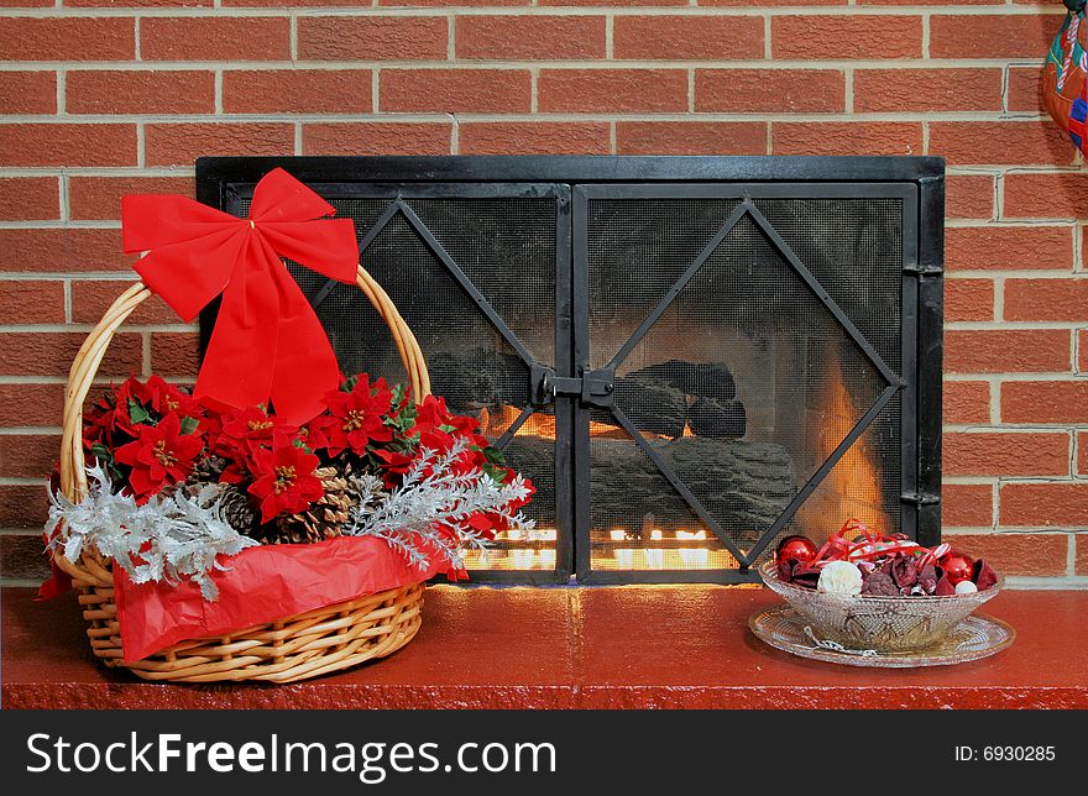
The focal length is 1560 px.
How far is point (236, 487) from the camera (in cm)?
172.0
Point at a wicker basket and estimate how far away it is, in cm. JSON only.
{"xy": [259, 642], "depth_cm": 167.0}
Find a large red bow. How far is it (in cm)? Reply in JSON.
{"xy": [250, 287], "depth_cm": 182.2}
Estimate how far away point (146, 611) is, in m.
1.62
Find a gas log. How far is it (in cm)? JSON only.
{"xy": [696, 464], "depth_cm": 210.0}
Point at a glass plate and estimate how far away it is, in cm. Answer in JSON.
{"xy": [934, 655], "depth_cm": 175.4}
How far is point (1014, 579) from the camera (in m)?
2.13
